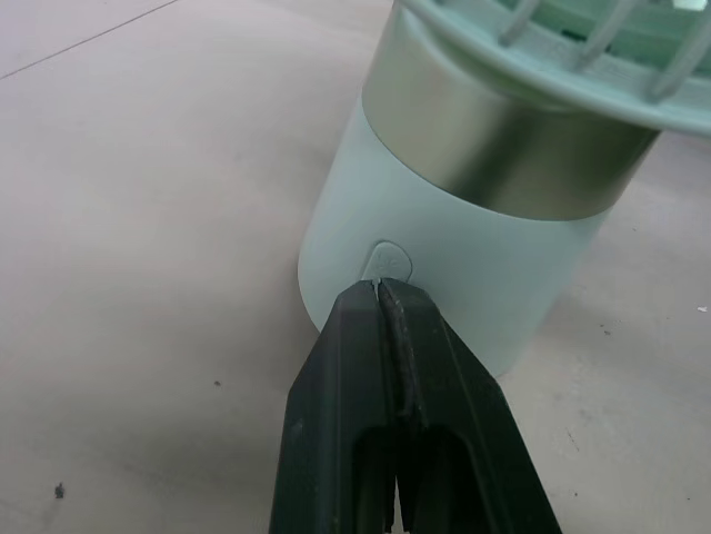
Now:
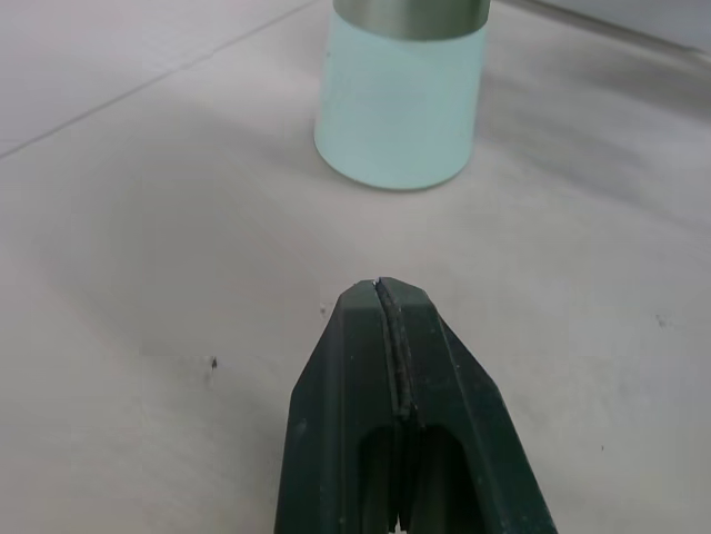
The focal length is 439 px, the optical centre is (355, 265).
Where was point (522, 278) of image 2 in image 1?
hidden
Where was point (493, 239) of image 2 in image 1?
hidden
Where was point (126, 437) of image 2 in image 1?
out of view
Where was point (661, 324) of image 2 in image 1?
[615, 339]
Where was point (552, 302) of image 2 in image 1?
hidden
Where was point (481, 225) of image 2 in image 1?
hidden
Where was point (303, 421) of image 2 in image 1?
on the gripper
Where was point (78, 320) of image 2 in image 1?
out of view
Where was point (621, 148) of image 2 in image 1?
hidden
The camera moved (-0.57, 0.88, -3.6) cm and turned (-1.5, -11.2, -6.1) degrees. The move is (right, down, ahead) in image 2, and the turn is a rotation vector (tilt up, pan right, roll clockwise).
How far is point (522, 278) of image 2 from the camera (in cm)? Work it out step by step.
Same point in image 1: hidden, so can't triangulate
Estimated depth ≈ 16.6 cm
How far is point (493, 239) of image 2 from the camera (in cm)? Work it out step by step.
Same point in image 1: hidden, so can't triangulate
Estimated depth ≈ 17.9 cm
